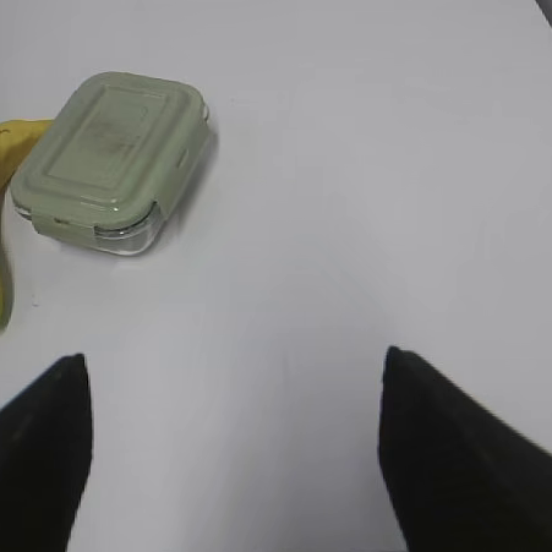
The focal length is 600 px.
From the viewpoint of this photo, the lunch box @ column 110, row 158 is 397 millimetres away.
